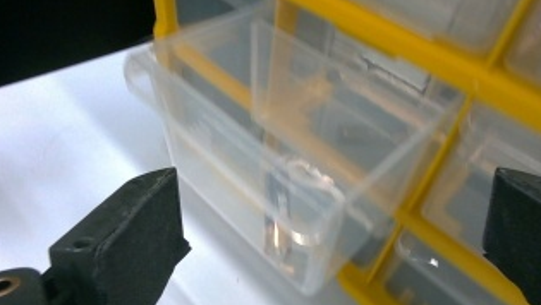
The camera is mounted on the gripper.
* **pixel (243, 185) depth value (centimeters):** 14
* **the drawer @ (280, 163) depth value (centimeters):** 13
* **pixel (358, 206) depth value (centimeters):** 13
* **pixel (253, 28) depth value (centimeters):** 21
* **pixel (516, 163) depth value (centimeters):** 16
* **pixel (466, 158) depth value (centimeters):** 17
